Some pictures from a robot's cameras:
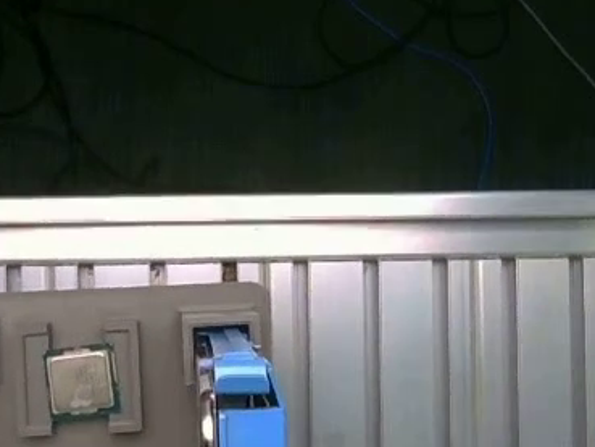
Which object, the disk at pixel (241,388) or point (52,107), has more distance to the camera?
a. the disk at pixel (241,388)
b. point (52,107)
b
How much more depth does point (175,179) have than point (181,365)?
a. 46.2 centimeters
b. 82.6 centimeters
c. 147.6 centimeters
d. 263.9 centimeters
b
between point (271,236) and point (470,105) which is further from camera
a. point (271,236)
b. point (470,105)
b
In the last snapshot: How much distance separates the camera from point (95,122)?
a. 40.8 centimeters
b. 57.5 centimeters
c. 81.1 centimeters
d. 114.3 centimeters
d
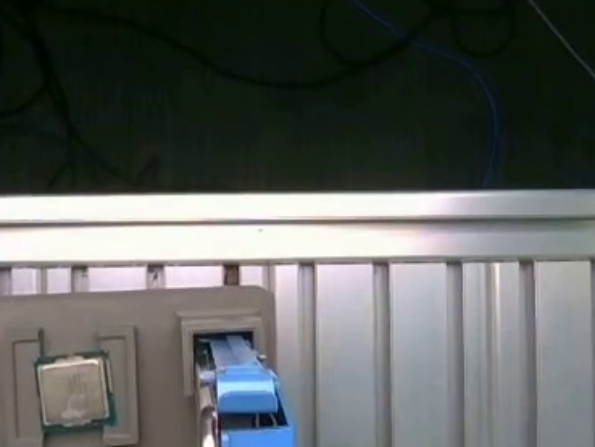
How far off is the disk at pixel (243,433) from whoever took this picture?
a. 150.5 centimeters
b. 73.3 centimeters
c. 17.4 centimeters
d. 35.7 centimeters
c
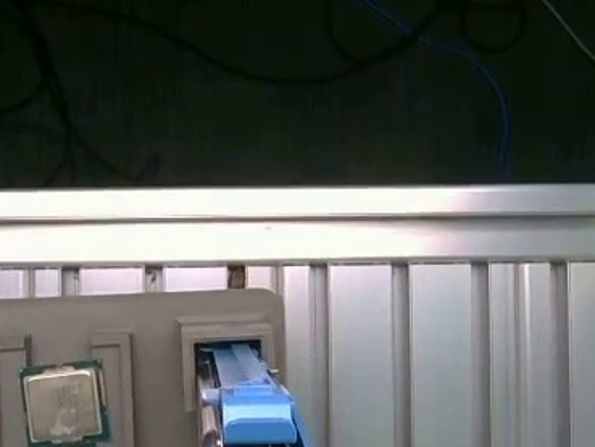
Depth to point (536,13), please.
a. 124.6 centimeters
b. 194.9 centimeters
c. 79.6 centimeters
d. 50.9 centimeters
a
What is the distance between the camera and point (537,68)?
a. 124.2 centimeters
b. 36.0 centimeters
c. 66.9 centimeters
a
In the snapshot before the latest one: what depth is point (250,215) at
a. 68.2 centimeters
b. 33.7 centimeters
b
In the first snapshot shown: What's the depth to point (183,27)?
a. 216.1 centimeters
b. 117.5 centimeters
b
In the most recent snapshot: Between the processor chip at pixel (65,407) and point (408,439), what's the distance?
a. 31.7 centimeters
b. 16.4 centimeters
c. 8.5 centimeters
b
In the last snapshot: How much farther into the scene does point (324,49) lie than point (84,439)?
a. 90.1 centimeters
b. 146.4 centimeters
a
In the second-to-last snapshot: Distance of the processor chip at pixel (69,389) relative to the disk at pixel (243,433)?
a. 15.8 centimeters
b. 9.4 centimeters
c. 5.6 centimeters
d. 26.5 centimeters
a
